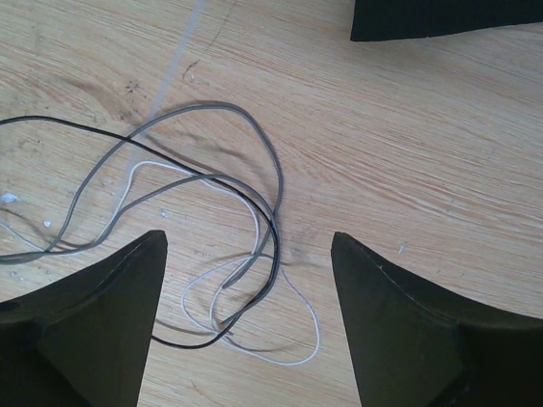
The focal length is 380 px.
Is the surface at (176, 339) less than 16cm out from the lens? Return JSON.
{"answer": false}

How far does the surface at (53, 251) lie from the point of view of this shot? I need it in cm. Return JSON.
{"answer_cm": 28.6}

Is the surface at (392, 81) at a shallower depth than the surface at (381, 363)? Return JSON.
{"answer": false}

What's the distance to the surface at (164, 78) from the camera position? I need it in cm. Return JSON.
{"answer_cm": 25.1}

